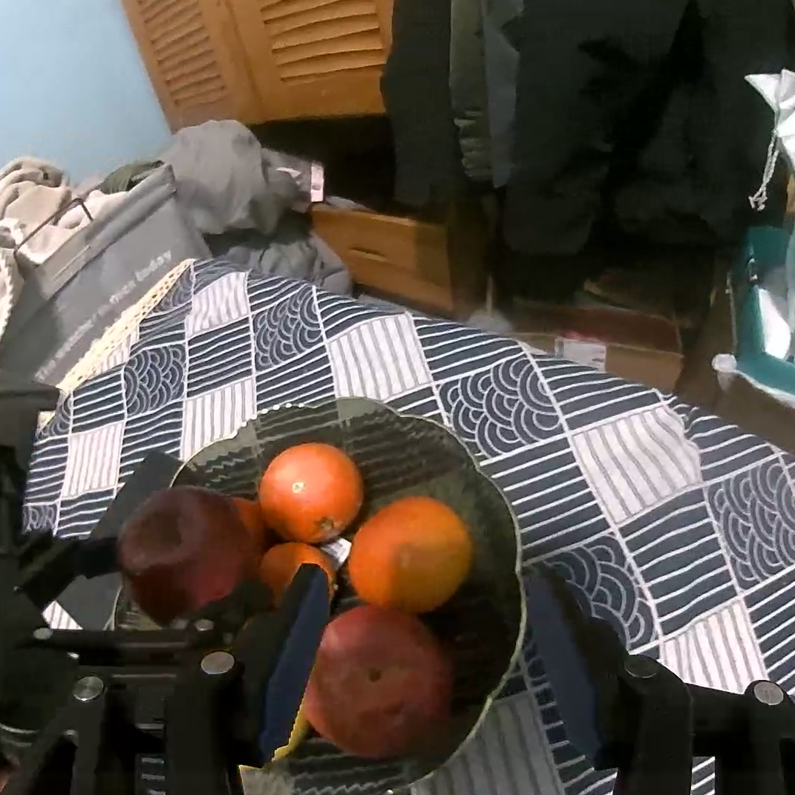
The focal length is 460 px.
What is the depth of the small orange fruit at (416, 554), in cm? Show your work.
Real span ≈ 6.2 cm
Edge pixels: (353, 539), (469, 568)
Span in pixels = √((469 − 353)² + (568 − 539)²) = 120 px
Depth = focal length × real span / span in pixels = 460 × 6.2 / 120 = 23.8 cm
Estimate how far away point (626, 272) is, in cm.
71.4
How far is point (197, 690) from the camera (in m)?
0.067
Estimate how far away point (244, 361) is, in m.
0.387
